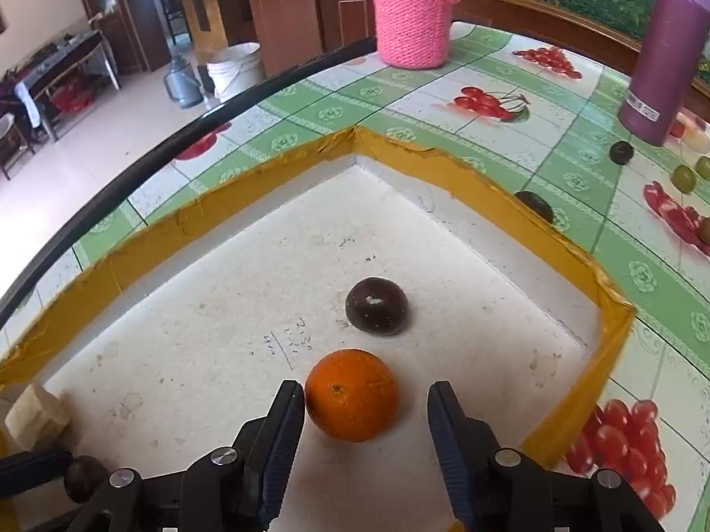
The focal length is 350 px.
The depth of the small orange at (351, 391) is 0.118 m.
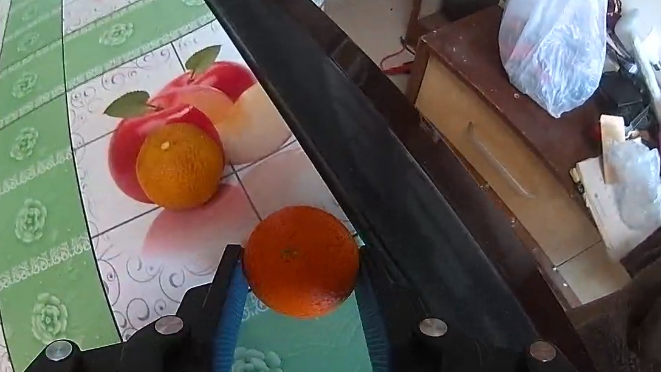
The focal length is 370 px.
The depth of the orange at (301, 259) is 0.102 m.
